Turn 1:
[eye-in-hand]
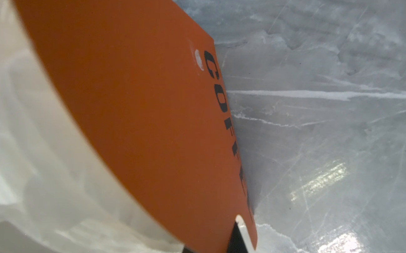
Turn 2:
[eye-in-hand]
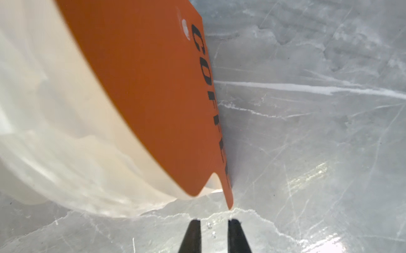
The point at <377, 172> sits 143mm from the camera.
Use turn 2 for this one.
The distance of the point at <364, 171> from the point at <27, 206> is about 273mm.
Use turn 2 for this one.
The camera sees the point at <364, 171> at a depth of 145mm.
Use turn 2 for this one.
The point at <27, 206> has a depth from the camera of 200mm.
